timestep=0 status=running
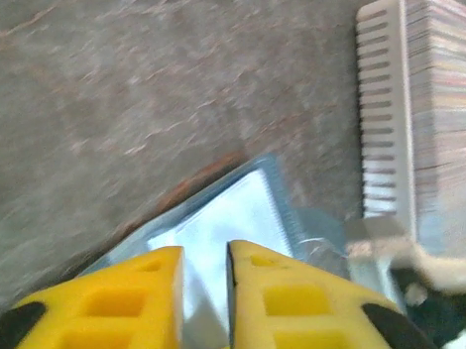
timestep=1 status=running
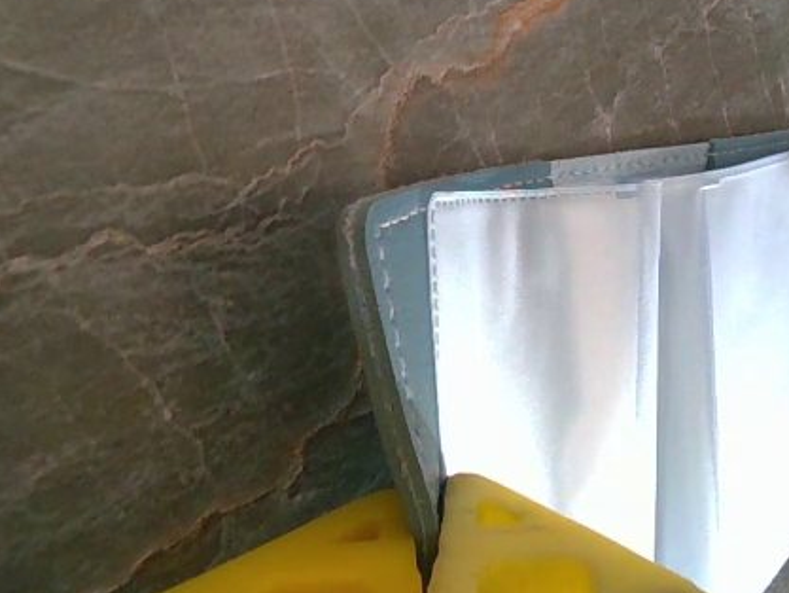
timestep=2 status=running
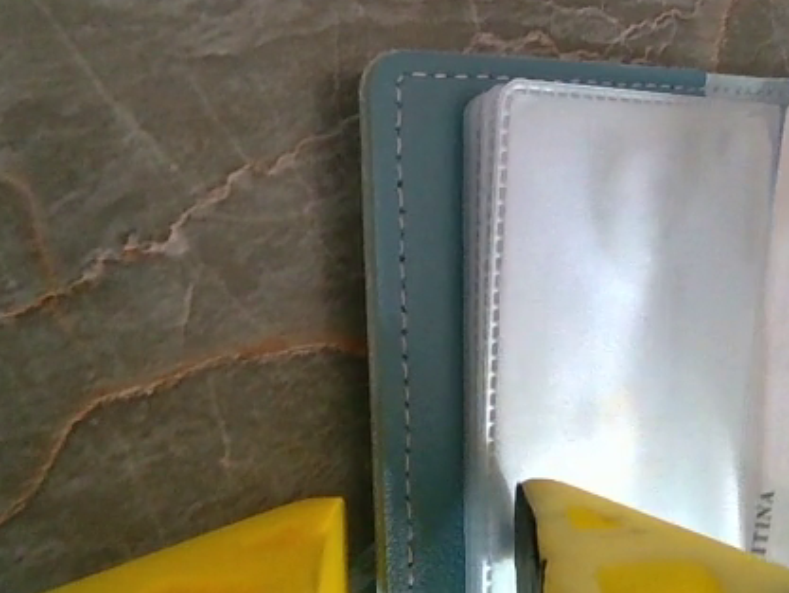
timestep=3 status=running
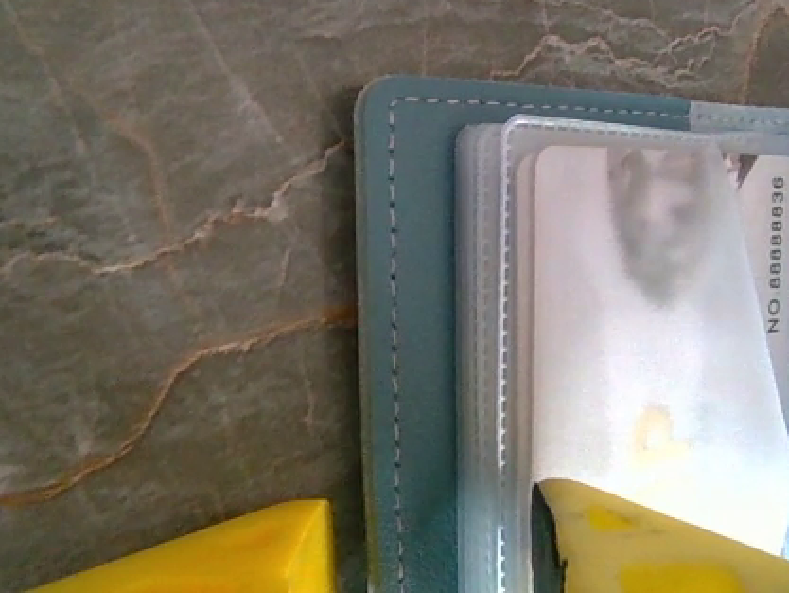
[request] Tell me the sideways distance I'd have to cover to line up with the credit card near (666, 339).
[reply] Right by 3.2 cm
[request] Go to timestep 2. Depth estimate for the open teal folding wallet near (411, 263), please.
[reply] Roughly 9.1 cm
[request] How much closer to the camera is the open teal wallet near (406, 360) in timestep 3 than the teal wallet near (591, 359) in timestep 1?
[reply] 3.3 cm
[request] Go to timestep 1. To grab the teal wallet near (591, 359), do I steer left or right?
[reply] Right
